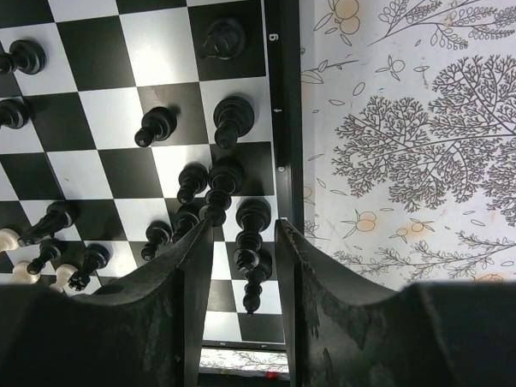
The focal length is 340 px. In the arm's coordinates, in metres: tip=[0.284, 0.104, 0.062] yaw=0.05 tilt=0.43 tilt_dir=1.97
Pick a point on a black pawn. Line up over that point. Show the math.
Black pawn: at (26, 57)
Going straight down, the gripper lands at: (252, 190)
Error right in the picture ≈ -0.105 m
Error up in the picture ≈ 0.068 m
Picture right, in the arm's axes = (cos(yaw), sin(yaw)) = (cos(0.05), sin(0.05)) = (0.999, 0.050)
Picture up, in the arm's axes = (-sin(yaw), cos(yaw)) = (-0.050, 0.999)
Move = error right × picture right + error up × picture up = -0.105 × (0.999, 0.050) + 0.068 × (-0.050, 0.999) = (-0.108, 0.063) m
Target = tip + move = (0.284, 0.104) + (-0.108, 0.063) = (0.176, 0.167) m
Length of the move = √((-0.108)² + 0.063²) = 0.125 m
Lined up to begin with (within 0.02 m)? 0.125 ≥ 0.02, so no
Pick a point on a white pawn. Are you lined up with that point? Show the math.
White pawn: at (7, 237)
Going straight down, the gripper lands at: (252, 190)
Error right in the picture ≈ -0.161 m
Error up in the picture ≈ -0.043 m
Picture right, in the arm's axes = (cos(yaw), sin(yaw)) = (cos(0.05), sin(0.05)) = (0.999, 0.050)
Picture up, in the arm's axes = (-sin(yaw), cos(yaw)) = (-0.050, 0.999)
Move = error right × picture right + error up × picture up = -0.161 × (0.999, 0.050) + (-0.043) × (-0.050, 0.999) = (-0.159, -0.051) m
Target = tip + move = (0.284, 0.104) + (-0.159, -0.051) = (0.125, 0.053) m
Length of the move = √((-0.159)² + (-0.051)²) = 0.167 m
Lined up (within 0.02 m)? 0.167 ≥ 0.02, so no
